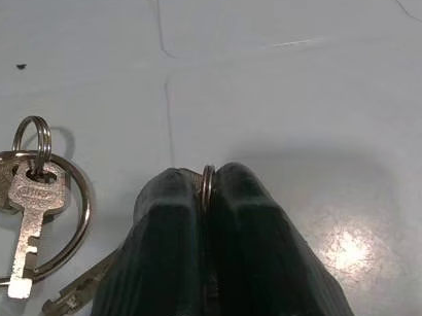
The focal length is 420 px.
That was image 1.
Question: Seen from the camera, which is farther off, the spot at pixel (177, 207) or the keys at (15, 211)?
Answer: The keys at (15, 211).

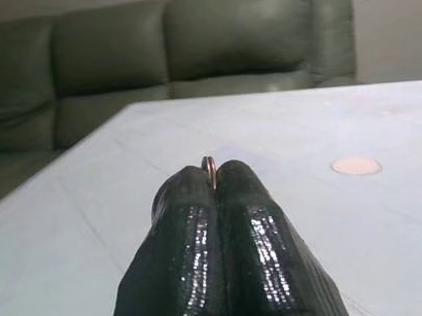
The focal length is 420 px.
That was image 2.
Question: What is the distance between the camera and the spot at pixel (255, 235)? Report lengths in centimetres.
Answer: 6.8 centimeters.

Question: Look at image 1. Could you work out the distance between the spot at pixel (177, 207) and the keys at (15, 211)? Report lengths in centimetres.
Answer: 6.0 centimeters.

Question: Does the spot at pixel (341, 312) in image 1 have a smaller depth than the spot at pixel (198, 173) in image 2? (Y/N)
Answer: Y.

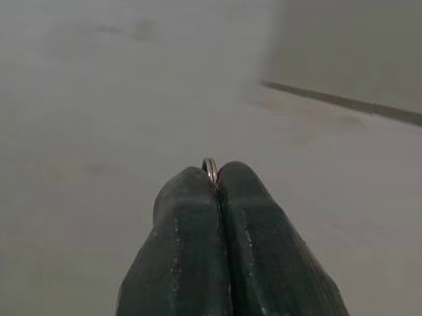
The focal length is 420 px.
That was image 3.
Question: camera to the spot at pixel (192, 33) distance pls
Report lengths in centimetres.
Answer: 42.3 centimeters.

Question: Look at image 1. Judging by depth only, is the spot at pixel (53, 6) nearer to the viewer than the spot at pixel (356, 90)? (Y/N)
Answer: N.

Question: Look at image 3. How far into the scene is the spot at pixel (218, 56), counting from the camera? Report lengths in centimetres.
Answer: 41.9 centimeters.

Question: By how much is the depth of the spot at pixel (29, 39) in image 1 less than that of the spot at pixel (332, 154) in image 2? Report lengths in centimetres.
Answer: 30.2 centimeters.

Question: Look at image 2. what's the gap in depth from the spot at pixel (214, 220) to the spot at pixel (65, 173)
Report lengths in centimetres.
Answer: 41.1 centimeters.

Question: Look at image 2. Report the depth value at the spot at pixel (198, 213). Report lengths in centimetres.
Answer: 7.0 centimeters.

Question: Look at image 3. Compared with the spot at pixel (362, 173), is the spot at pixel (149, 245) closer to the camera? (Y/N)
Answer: Y.

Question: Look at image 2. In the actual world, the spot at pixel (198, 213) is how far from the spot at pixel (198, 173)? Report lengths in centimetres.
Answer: 2.5 centimeters.

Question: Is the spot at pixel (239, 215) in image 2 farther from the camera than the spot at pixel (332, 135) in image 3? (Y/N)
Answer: N.

